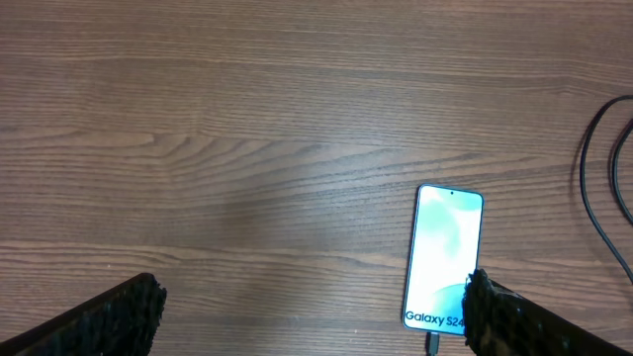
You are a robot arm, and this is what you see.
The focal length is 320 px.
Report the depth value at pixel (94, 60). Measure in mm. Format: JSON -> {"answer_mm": 362}
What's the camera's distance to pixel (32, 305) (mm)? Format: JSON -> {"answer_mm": 333}
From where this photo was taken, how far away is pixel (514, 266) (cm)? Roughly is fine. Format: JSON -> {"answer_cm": 37}
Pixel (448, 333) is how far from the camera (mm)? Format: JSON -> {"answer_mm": 348}
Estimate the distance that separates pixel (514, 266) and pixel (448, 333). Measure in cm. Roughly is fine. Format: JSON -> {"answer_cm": 11}
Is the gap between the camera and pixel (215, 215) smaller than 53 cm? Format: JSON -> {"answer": true}
